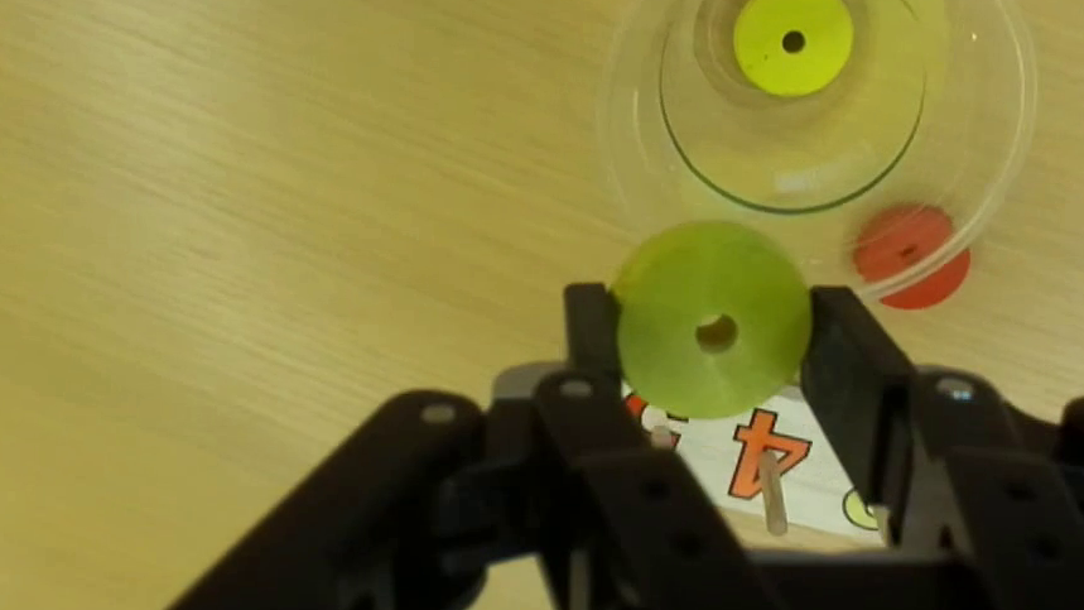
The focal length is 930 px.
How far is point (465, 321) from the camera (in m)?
0.37
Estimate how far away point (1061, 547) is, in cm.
8.8
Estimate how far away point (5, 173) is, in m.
0.38
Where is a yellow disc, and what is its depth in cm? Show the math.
Pixel: (795, 25)
Opposite edges: (733, 37), (852, 37)
Size in the image = 852 - 733 = 119 px
Actual size ≈ 3.7 cm
Distance = focal length · actual size / size in the image = 930 · 3.7 / 119 = 28.9 cm
